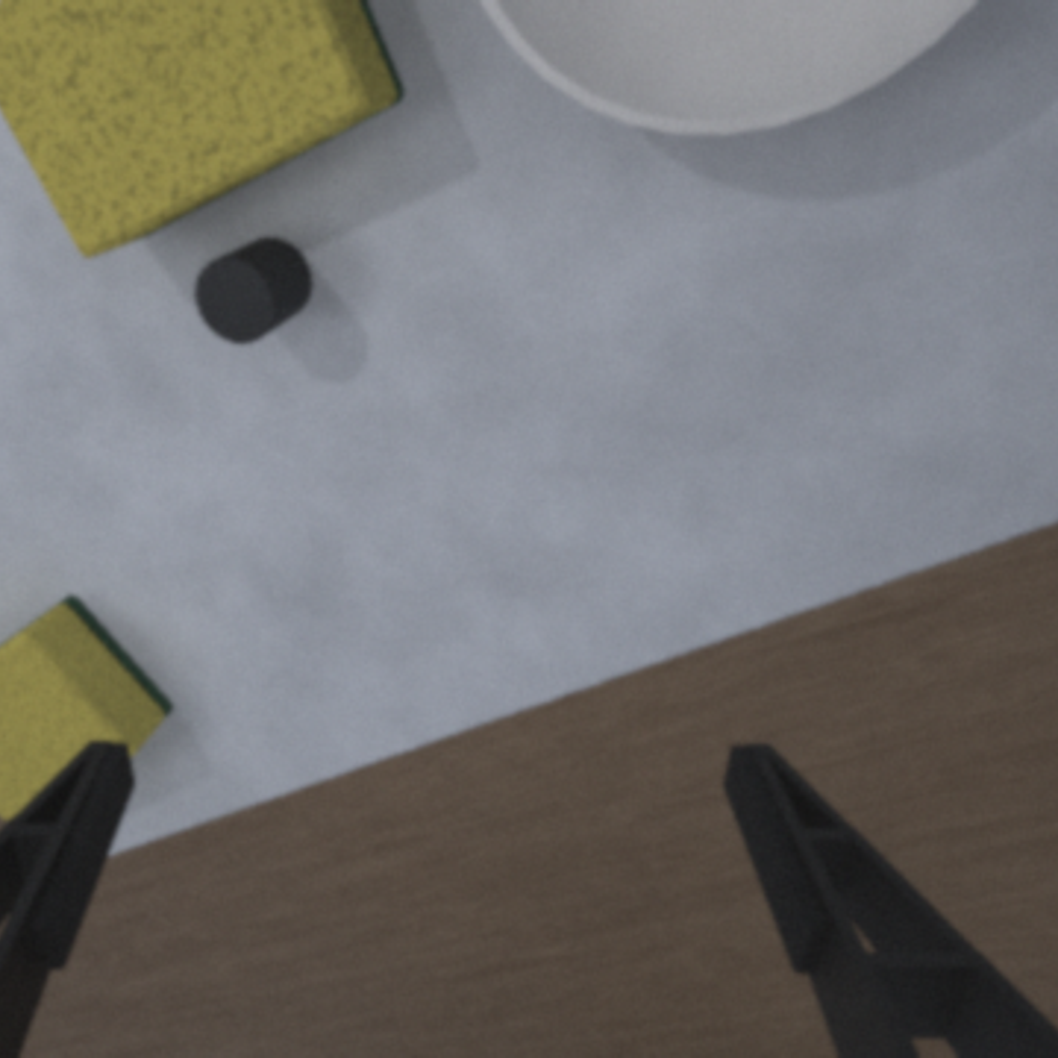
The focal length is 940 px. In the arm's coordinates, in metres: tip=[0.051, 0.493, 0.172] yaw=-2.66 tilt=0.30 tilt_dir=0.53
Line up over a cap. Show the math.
Cap: at (254, 289)
Where the gripper would land: (609, 354)
Error right in the image ≈ -0.102 m
Error up in the image ≈ 0.018 m
Image right, in the arm's axes = (cos(yaw), sin(yaw)) = (cos(-2.66), sin(-2.66)) = (-0.886, -0.463)
Image up, in the arm's axes = (-sin(yaw), cos(yaw)) = (0.463, -0.886)
Move = error right × image right + error up × image up = -0.102 × (-0.886, -0.463) + 0.018 × (0.463, -0.886) = (0.099, 0.031) m
Target = tip + move = (0.051, 0.493) + (0.099, 0.031) = (0.150, 0.524) m
Distance to move = √(0.099² + 0.031²) = 0.104 m
Lined up before the move (within 0.02 m)? 0.104 ≥ 0.02, so no
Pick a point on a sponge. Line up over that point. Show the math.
Sponge: at (174, 98)
Where the gripper would land: (609, 354)
Error right in the image ≈ -0.119 m
Error up in the image ≈ 0.070 m
Image right, in the arm's axes = (cos(yaw), sin(yaw)) = (cos(-2.66), sin(-2.66)) = (-0.886, -0.463)
Image up, in the arm's axes = (-sin(yaw), cos(yaw)) = (0.463, -0.886)
Move = error right × image right + error up × image up = -0.119 × (-0.886, -0.463) + 0.070 × (0.463, -0.886) = (0.138, -0.007) m
Target = tip + move = (0.051, 0.493) + (0.138, -0.007) = (0.189, 0.486) m
Distance to move = √(0.138² + (-0.007)²) = 0.138 m
Lined up before the move (within 0.02 m)? 0.138 ≥ 0.02, so no
